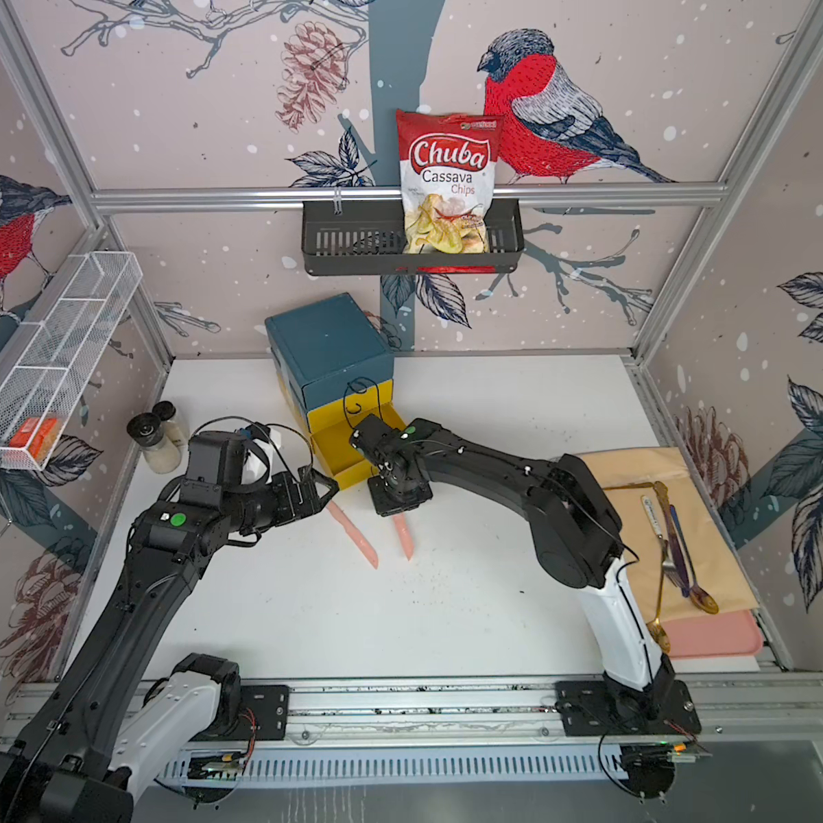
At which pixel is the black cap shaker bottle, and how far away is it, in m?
(146, 428), 0.949 m
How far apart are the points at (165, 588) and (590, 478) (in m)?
0.466
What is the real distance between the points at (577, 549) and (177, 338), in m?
1.041
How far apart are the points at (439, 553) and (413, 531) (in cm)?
6.4
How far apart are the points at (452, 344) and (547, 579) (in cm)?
75.4
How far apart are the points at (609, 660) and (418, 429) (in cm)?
38.7
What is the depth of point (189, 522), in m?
0.521
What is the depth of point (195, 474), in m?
0.574
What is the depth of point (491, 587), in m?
0.868
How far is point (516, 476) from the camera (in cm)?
58.5
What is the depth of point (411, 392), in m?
1.159
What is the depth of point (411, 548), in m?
0.898
